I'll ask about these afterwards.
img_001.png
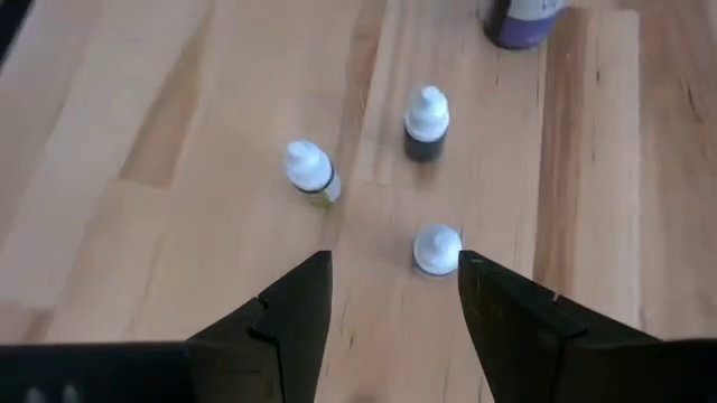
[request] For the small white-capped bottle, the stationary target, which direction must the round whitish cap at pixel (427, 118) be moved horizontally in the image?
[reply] left
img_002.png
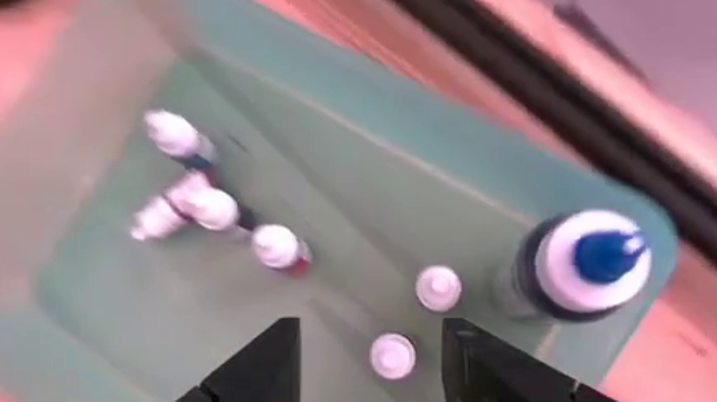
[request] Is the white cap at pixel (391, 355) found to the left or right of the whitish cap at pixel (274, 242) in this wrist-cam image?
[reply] right
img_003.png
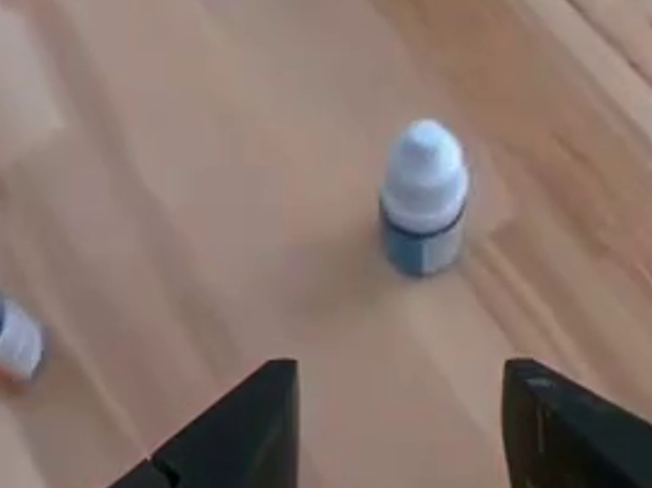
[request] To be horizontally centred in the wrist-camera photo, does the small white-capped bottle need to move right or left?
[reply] left
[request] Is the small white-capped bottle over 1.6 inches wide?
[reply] no
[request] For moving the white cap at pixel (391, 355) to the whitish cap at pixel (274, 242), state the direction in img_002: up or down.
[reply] up
